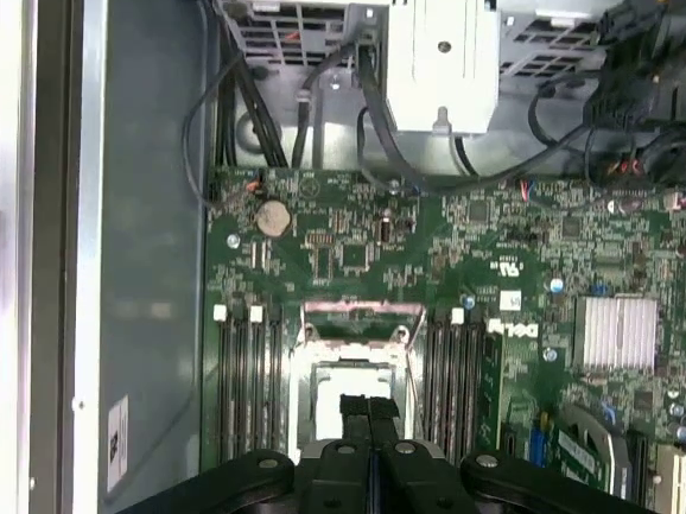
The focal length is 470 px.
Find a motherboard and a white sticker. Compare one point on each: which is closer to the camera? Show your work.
Motherboard: at (520, 312), depth: about 29.1 cm
White sticker: at (119, 413), depth: about 17.5 cm
Compare the depths: 17.5 < 29.1
Closer to the camera: white sticker
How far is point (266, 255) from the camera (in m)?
0.286
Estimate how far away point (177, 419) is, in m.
0.248
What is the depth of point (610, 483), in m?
0.222
